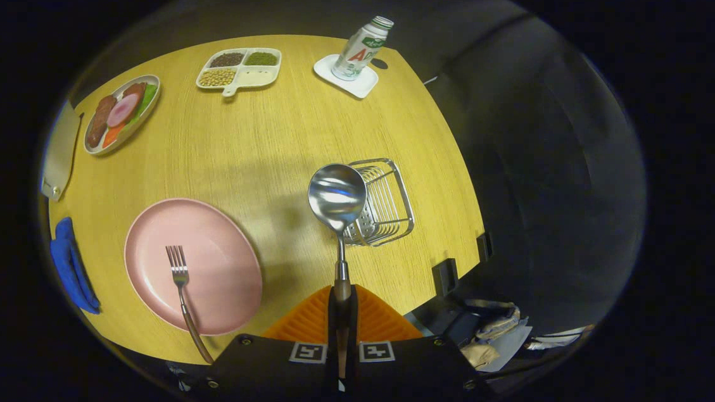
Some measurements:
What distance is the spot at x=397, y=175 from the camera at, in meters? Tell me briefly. The spot at x=397, y=175 lies at roughly 0.253 meters from the camera.
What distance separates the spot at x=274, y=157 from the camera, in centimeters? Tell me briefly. The spot at x=274, y=157 is at a depth of 28.9 centimeters.
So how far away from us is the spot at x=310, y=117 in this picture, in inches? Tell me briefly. The camera sees the spot at x=310, y=117 at a depth of 13.1 inches.
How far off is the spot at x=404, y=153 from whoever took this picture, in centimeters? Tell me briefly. The range from the camera to the spot at x=404, y=153 is 40.5 centimeters.
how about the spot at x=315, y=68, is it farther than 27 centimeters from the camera yes
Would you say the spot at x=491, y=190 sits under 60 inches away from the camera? yes
